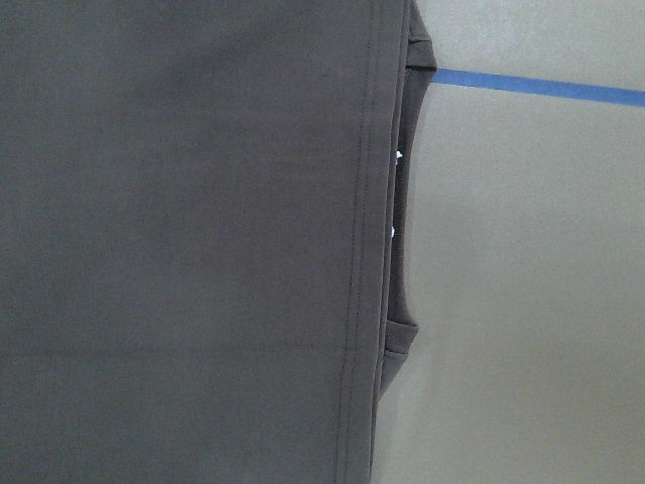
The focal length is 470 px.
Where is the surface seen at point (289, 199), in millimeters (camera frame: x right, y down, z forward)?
(-22, -27, 303)

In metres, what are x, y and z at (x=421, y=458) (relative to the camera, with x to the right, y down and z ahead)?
(0.061, 0.136, 0.291)

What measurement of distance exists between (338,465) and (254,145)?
21.1cm

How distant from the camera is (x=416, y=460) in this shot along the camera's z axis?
0.292 metres

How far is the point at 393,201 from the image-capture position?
0.991 feet

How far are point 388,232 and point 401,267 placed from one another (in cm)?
2.4

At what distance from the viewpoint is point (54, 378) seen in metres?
0.303

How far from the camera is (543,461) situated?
0.287 meters

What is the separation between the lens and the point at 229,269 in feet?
0.988

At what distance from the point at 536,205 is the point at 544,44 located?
0.107 m

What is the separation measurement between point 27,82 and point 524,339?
372 mm

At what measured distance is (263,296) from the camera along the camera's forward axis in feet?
0.979

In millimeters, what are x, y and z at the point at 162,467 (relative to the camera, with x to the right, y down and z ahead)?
(-102, 144, 296)

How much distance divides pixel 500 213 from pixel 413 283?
0.072 metres

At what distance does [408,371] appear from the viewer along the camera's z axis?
296 mm

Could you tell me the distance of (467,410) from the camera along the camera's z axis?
0.958ft

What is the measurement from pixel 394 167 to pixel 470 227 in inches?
2.43

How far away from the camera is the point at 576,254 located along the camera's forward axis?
29.4cm
